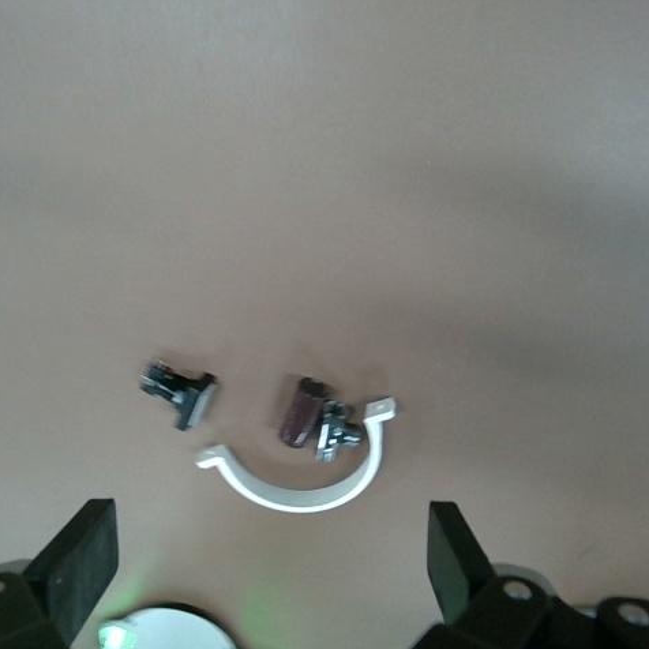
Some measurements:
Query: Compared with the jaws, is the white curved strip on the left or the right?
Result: left
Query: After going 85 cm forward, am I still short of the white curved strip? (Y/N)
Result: N
